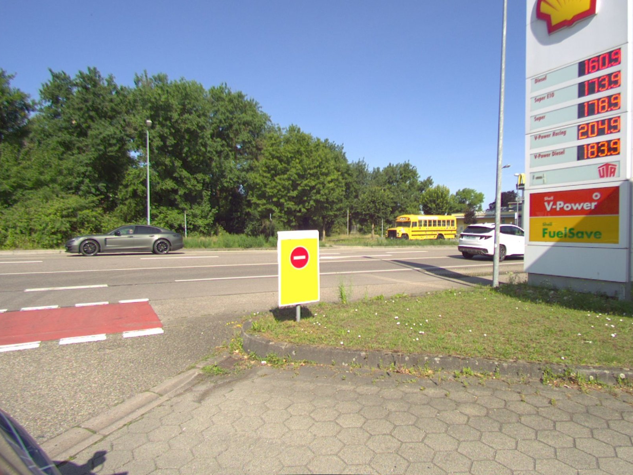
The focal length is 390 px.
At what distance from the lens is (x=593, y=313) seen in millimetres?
6102

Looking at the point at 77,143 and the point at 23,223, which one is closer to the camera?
the point at 23,223

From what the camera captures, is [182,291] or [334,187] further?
[334,187]

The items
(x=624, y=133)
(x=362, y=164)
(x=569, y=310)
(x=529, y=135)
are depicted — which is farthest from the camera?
(x=362, y=164)

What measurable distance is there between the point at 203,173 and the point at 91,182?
29.1 feet

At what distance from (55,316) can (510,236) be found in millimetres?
16841

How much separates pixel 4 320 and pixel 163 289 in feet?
10.0

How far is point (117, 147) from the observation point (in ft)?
98.7

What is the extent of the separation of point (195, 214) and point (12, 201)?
12.7 m

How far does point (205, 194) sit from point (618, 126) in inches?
1296

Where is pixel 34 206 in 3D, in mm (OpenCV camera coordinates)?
(-18189, -1982, 26039)

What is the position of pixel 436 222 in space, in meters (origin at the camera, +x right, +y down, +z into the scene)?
(12.56, -1.55, 40.81)

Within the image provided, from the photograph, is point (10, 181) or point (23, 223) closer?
point (23, 223)

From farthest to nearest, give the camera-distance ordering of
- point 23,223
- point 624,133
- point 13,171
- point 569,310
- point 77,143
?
point 77,143 → point 13,171 → point 23,223 → point 624,133 → point 569,310

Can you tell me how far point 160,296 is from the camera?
309 inches

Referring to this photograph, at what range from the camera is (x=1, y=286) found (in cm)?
882

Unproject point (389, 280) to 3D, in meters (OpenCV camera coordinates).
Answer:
(2.01, 1.15, 10.87)

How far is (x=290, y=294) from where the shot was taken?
8463 millimetres

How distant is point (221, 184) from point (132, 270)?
2579cm

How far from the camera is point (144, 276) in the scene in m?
10.6

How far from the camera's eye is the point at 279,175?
106ft

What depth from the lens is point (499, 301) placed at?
717 centimetres

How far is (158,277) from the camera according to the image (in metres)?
10.6
